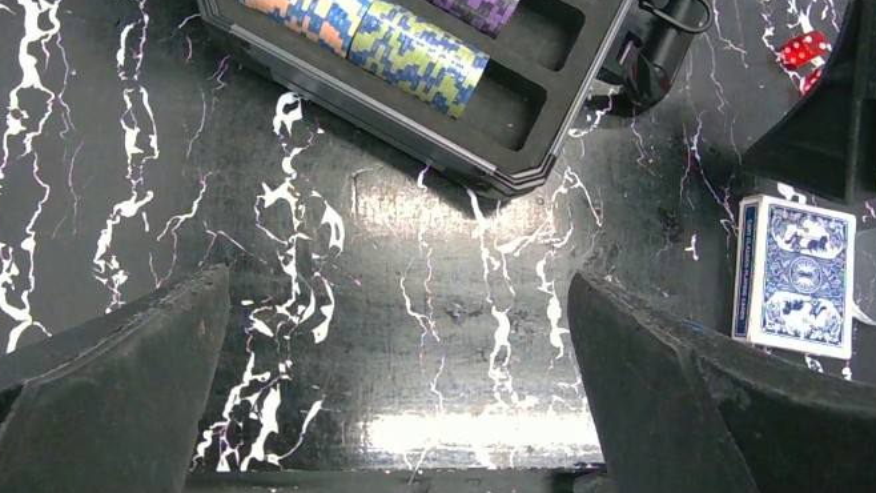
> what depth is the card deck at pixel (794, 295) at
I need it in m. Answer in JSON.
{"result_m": 0.345}
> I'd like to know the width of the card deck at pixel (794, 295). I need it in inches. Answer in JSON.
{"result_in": 2.7}
